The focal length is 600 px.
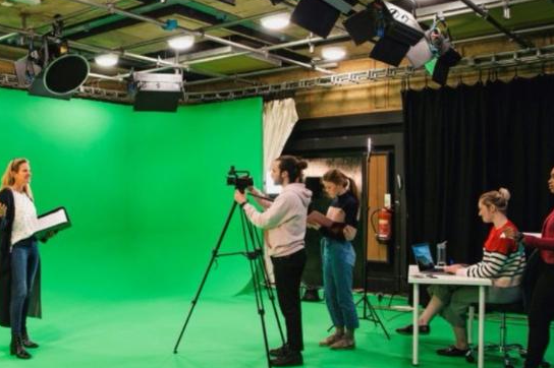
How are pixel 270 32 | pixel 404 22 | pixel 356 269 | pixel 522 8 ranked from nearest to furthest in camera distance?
1. pixel 404 22
2. pixel 522 8
3. pixel 270 32
4. pixel 356 269

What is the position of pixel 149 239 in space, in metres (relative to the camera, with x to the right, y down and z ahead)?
(-1.80, 0.78, 8.46)

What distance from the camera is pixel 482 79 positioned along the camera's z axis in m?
6.37

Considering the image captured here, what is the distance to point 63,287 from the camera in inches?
289

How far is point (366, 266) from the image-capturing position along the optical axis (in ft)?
18.4

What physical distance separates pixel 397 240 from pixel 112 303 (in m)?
3.34

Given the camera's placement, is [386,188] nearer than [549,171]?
No

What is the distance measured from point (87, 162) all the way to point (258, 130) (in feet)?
7.62

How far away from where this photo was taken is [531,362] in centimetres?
355

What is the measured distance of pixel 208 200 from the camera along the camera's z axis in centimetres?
815

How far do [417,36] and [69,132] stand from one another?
502 centimetres

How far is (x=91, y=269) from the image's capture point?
25.7ft

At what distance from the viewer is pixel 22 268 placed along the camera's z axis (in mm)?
4534

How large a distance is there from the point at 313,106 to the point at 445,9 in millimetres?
2974

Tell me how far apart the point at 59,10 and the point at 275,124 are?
311cm

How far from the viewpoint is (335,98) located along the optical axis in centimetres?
763

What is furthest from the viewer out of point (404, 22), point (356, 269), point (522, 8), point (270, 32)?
point (356, 269)

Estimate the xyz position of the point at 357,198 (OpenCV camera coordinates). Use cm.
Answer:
(63, 11, 464)

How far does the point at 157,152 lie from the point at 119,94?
0.96 meters

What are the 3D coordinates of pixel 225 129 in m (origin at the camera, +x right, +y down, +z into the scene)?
(-0.69, -0.73, 8.09)

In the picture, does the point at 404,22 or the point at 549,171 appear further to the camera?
the point at 549,171

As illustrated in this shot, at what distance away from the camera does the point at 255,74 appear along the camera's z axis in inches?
315
